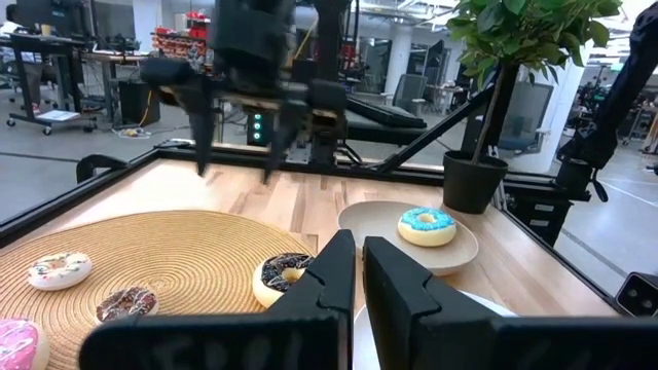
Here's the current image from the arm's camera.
Would a leftward swipe starting at the dark chocolate donut seen at <284, 261>, as seen by the camera, head toward the light blue donut seen at <444, 221>? Answer: no
Filling the blank in 'the light blue donut seen at <444, 221> is to the ___ of the dark chocolate donut seen at <284, 261>', which word makes it true, left or right? Answer: right
